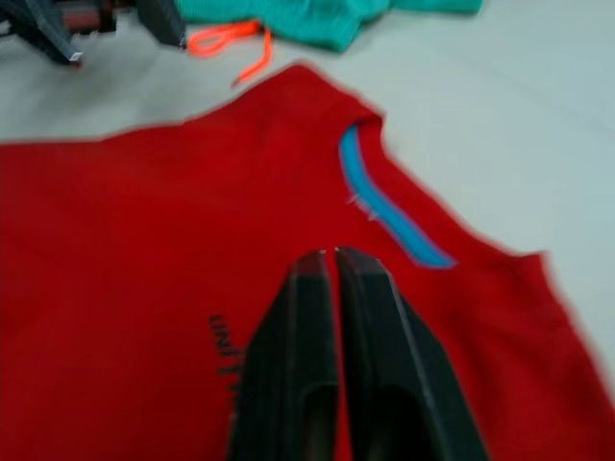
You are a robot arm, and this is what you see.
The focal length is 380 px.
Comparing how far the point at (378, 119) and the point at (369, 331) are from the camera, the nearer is the point at (369, 331).
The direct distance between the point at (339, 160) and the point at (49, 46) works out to 6.3 in.
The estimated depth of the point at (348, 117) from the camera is 8.8 in.
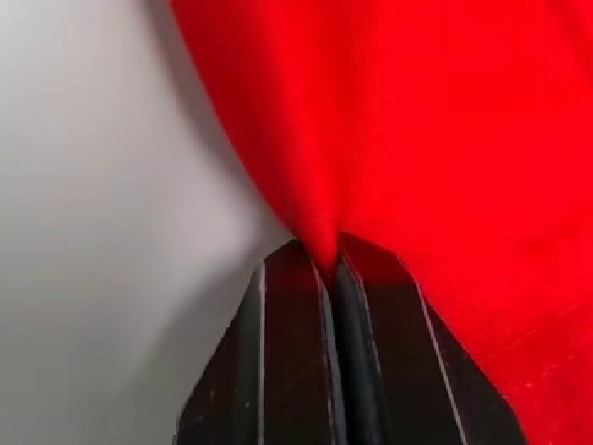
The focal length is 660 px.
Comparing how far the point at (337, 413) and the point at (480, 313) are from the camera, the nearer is the point at (337, 413).
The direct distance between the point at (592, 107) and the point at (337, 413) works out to 2.9 in.
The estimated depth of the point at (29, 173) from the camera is 3.9 in.
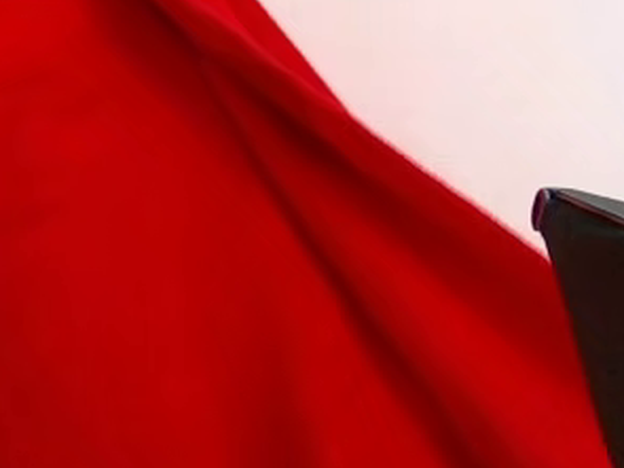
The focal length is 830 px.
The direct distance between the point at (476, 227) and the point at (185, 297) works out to 2.6 in.
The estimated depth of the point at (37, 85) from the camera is 8.1 in.
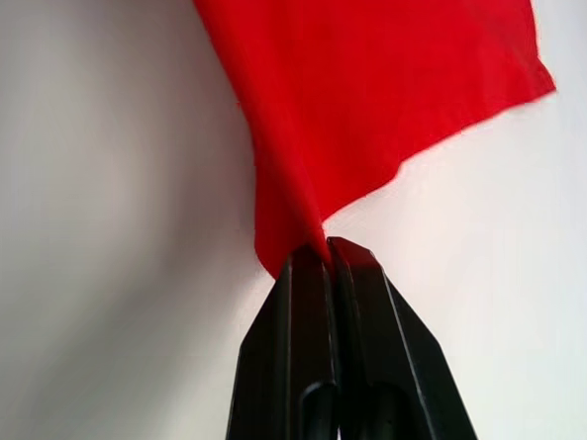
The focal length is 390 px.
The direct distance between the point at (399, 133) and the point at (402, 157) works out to 0.4 in.
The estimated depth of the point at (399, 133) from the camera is 5.8 in.
